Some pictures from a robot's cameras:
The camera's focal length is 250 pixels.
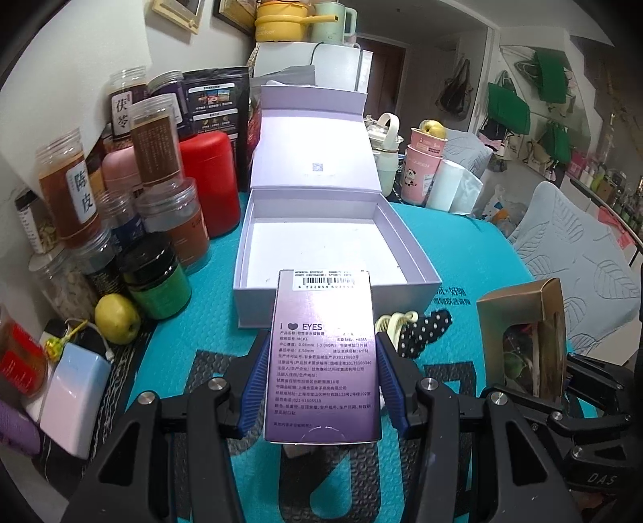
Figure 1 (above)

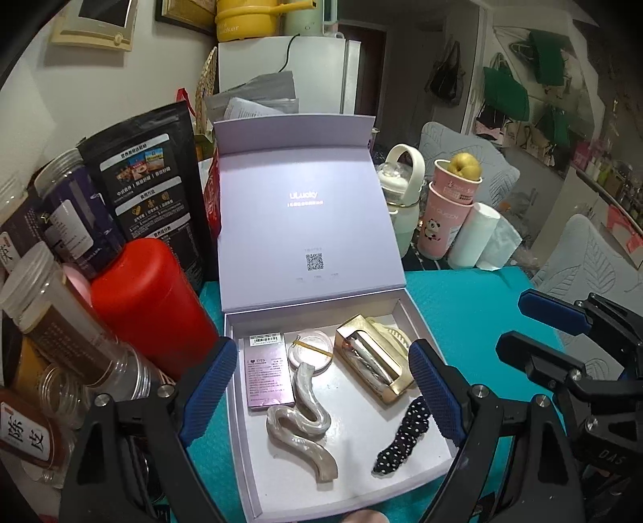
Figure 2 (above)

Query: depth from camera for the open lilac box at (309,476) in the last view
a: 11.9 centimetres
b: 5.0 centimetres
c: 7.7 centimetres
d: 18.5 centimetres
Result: d
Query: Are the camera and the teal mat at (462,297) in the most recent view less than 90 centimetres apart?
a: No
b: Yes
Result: b
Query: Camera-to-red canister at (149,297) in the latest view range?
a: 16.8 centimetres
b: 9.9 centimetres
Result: a
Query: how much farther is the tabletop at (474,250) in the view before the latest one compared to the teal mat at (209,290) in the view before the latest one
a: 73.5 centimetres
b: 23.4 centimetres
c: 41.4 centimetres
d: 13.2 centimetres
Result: d
